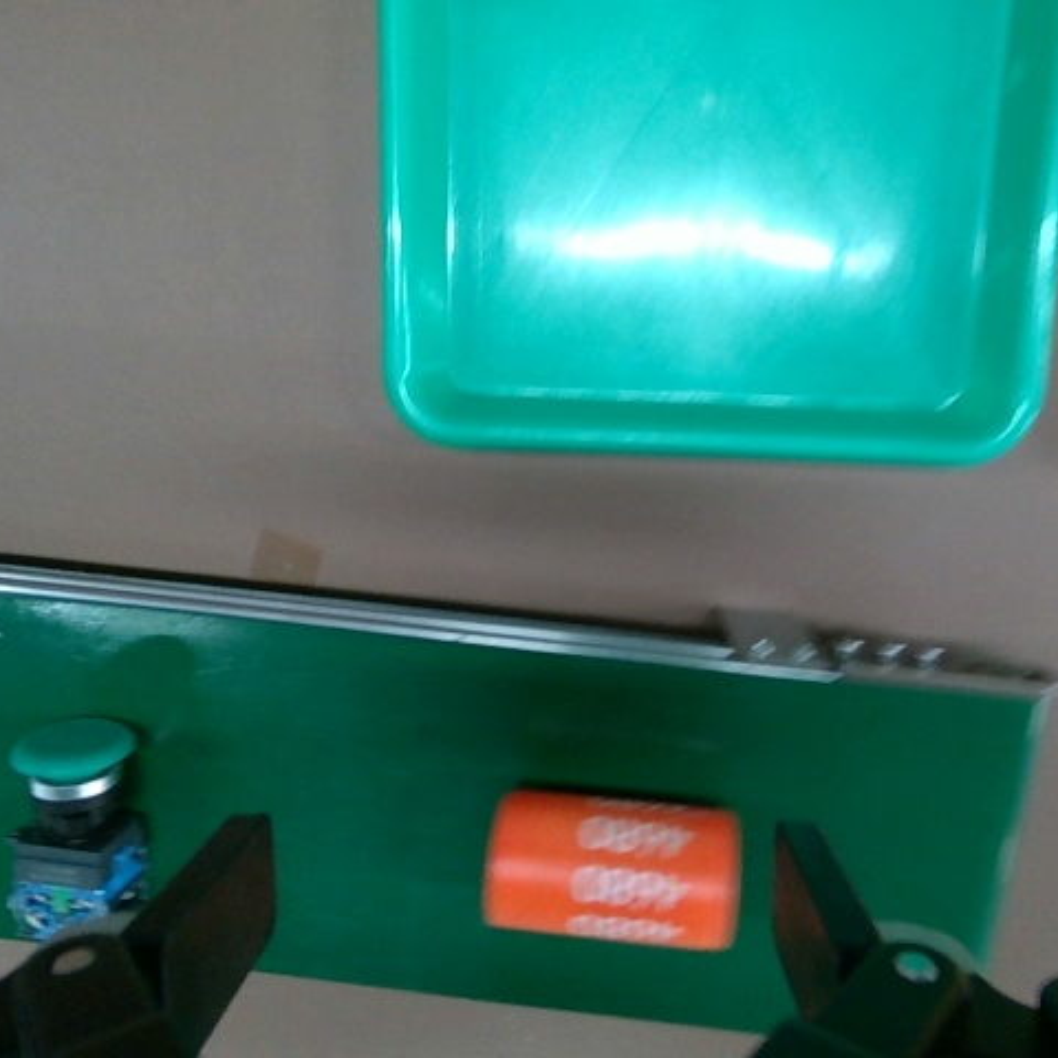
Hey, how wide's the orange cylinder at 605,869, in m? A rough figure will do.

0.05

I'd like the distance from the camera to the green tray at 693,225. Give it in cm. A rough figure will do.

34

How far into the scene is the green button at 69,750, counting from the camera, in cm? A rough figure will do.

31

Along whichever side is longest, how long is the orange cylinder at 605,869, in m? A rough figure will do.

0.09

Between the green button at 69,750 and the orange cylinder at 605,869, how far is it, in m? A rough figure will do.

0.20

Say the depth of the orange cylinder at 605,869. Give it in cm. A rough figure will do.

29

